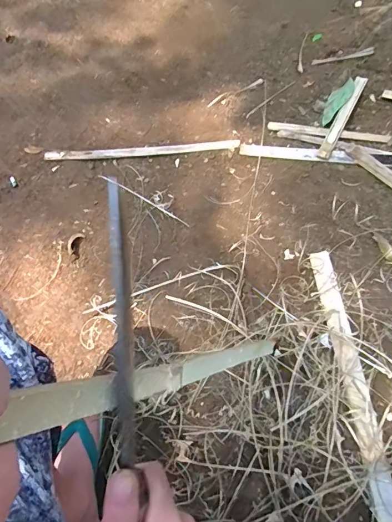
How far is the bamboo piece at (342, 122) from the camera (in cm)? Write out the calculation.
Edge pixels: (362, 77), (321, 158)
Real span ≈ 20.7 cm
Apparent span = √((362 - 321)² + (158 - 77)²) = 91 px
Focal length ≈ 390 px
Depth = focal length × real span / apparent span = 390 × 20.7 / 91 = 88.7 cm
